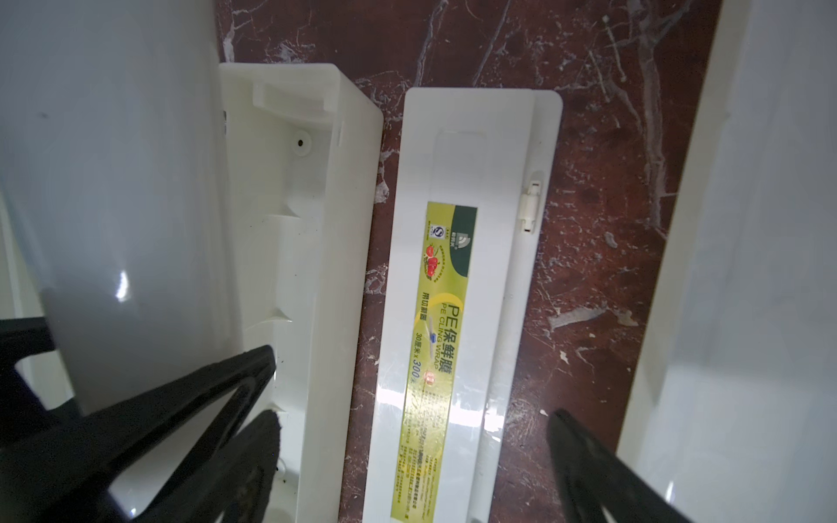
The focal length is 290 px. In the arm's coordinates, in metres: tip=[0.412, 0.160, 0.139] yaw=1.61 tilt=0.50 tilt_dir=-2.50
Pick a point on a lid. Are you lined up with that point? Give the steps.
Lid: at (456, 290)
Where the gripper would land: (457, 335)
Offset right in the image ≈ -0.001 m
Offset up in the image ≈ 0.027 m
Image right, in the arm's axes = (cos(yaw), sin(yaw)) = (cos(1.61), sin(1.61)) = (-0.039, 0.999)
Image up, in the arm's axes = (-sin(yaw), cos(yaw)) = (-0.999, -0.039)
Move = offset right × image right + offset up × image up = -0.001 × (-0.039, 0.999) + 0.027 × (-0.999, -0.039) = (-0.027, -0.002) m
Target = tip + move = (0.412, 0.160) + (-0.027, -0.002) = (0.385, 0.158) m
Length of the move = √((-0.027)² + (-0.002)²) = 0.027 m
Lined up (within 0.02 m)? 0.027 ≥ 0.02, so no
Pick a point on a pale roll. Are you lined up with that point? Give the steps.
Pale roll: at (131, 192)
Where the gripper would land: (457, 335)
Offset right in the image ≈ -0.083 m
Offset up in the image ≈ 0.069 m
Image right, in the arm's axes = (cos(yaw), sin(yaw)) = (cos(1.61), sin(1.61)) = (-0.039, 0.999)
Image up, in the arm's axes = (-sin(yaw), cos(yaw)) = (-0.999, -0.039)
Move = offset right × image right + offset up × image up = -0.083 × (-0.039, 0.999) + 0.069 × (-0.999, -0.039) = (-0.066, -0.086) m
Target = tip + move = (0.412, 0.160) + (-0.066, -0.086) = (0.346, 0.074) m
Length of the move = √((-0.066)² + (-0.086)²) = 0.108 m
Lined up (within 0.02 m)? 0.108 ≥ 0.02, so no
